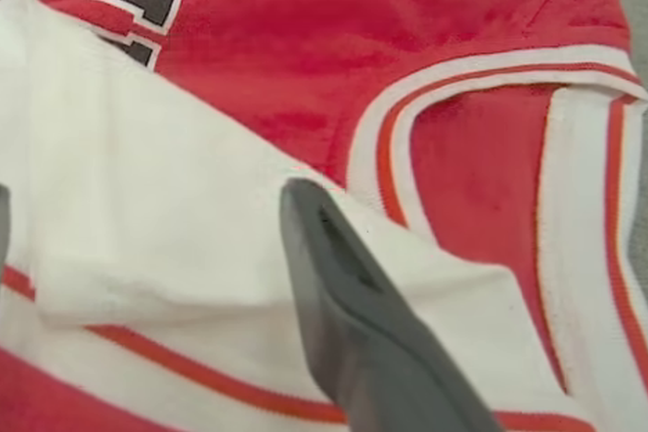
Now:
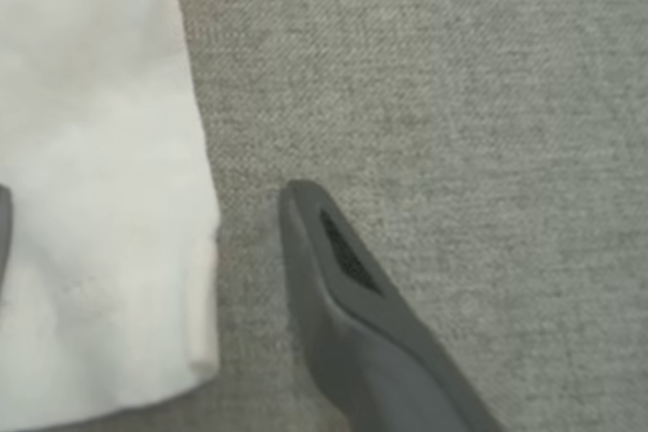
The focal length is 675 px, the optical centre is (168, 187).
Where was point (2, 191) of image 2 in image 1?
moved
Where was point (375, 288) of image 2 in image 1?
on the gripper
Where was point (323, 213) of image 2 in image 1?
on the gripper
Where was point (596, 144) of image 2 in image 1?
out of view
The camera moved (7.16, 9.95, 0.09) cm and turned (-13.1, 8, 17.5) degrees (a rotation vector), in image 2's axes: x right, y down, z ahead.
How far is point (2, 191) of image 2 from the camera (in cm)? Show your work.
In image 1: it moved, so can't triangulate
Depth ≈ 9.7 cm
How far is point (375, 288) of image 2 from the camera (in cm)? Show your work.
In image 1: it moves with the camera, so can't triangulate
Depth ≈ 8.6 cm
